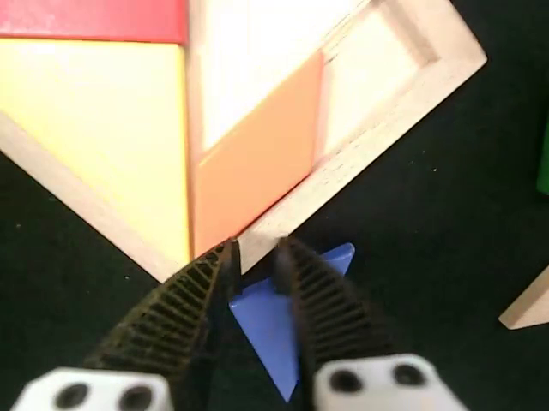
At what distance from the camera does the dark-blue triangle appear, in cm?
13.9 cm

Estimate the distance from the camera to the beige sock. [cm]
This photo doesn't show any beige sock.

